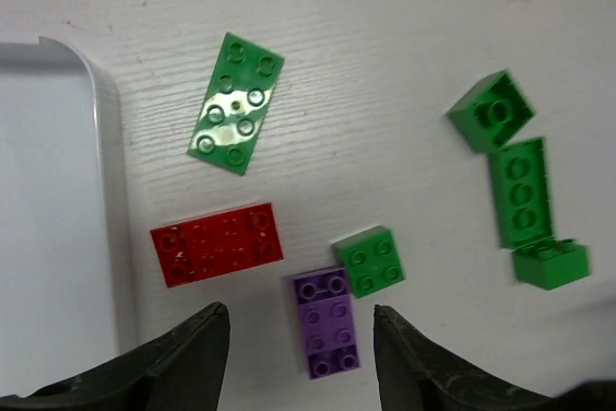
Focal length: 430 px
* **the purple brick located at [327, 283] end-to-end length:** 3 centimetres.
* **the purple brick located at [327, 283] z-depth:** 24 centimetres.
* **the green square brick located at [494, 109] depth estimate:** 24 centimetres.
